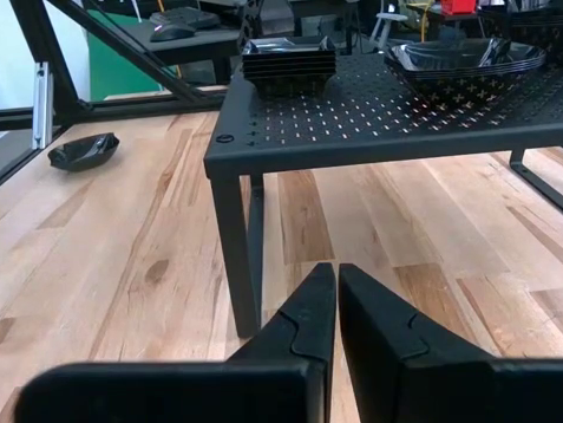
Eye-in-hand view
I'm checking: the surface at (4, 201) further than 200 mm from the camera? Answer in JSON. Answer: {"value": true}
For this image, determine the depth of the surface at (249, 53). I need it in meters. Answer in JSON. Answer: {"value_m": 0.265}
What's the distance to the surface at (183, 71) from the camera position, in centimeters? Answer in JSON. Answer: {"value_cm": 115.6}
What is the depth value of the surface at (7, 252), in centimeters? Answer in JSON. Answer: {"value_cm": 38.9}
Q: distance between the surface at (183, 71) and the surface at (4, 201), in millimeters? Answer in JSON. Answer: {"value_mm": 782}
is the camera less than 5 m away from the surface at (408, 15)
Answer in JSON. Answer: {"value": true}
